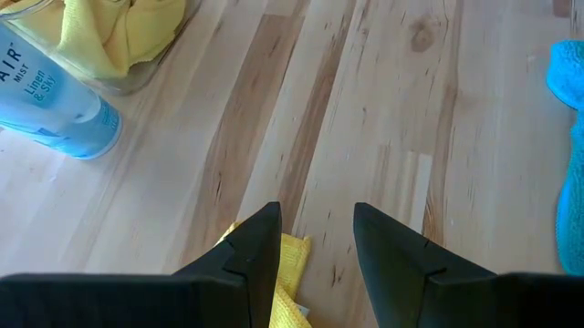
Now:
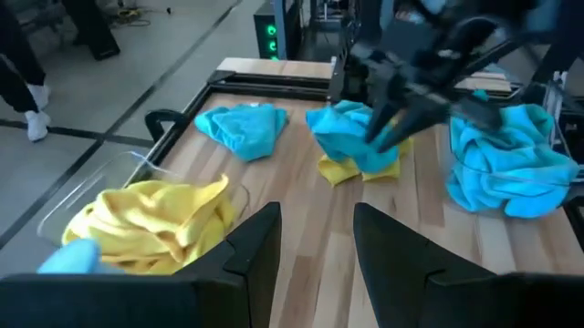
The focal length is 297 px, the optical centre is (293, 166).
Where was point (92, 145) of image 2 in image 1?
out of view
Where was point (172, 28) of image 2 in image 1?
out of view
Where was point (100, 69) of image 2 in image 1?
out of view
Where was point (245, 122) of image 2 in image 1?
out of view
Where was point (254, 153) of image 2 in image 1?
out of view
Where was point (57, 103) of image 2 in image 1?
out of view
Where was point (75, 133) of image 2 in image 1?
out of view
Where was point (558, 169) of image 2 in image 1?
out of view
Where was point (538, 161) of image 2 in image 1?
out of view
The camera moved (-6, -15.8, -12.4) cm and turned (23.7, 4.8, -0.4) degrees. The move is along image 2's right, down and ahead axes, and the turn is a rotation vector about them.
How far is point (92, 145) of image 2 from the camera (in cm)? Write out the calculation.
Match in image 1: out of view, so can't triangulate
Depth by eye ≈ 208.6 cm
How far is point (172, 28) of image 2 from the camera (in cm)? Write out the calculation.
Match in image 1: out of view, so can't triangulate
Depth by eye ≈ 347.7 cm
